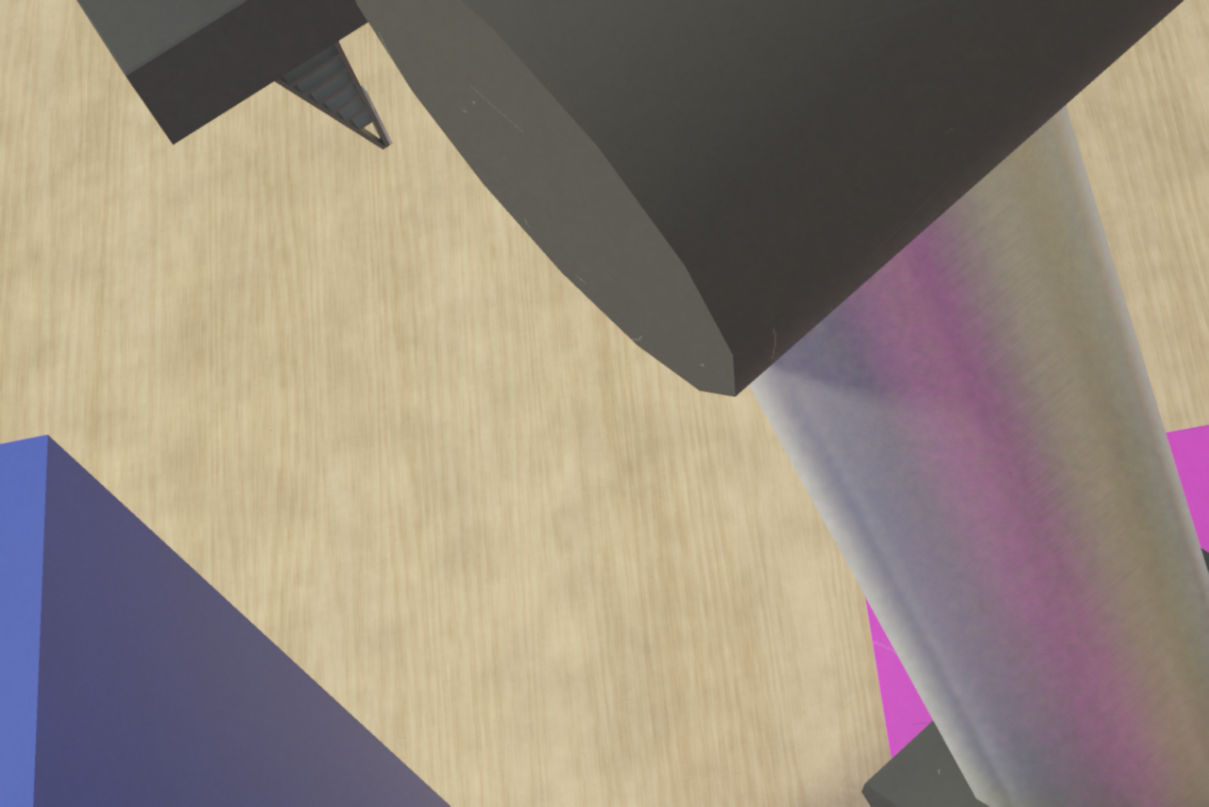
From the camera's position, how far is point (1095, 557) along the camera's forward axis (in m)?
0.44

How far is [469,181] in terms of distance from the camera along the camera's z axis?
1.92 m

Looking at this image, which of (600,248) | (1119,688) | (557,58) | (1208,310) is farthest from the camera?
(1208,310)

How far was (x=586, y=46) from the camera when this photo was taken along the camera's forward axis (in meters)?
0.30

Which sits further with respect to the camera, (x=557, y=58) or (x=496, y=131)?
(x=496, y=131)

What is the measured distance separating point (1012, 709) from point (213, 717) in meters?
0.48

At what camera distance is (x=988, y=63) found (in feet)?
1.05

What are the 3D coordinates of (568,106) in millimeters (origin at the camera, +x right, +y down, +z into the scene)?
(-5, -42, 295)

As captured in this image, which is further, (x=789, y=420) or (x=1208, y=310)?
(x=1208, y=310)

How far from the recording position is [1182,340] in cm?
168.4

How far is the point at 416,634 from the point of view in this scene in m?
1.73

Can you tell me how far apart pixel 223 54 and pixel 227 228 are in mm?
1326

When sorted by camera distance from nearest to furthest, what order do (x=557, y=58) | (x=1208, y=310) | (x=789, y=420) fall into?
(x=557, y=58)
(x=789, y=420)
(x=1208, y=310)

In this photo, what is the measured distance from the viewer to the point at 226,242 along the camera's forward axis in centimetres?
195.2

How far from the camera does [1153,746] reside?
497 mm

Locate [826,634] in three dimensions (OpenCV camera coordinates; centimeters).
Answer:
(17.6, 18.3, 164.3)

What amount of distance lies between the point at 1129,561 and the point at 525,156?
0.584ft

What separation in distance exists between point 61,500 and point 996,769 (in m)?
0.40

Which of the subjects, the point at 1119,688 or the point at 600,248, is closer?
the point at 600,248

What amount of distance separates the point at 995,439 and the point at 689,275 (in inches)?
4.43

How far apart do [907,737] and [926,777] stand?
0.25 m

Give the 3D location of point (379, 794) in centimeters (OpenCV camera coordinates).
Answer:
(-11.8, 20.4, 108.6)

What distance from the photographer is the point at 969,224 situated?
1.165ft
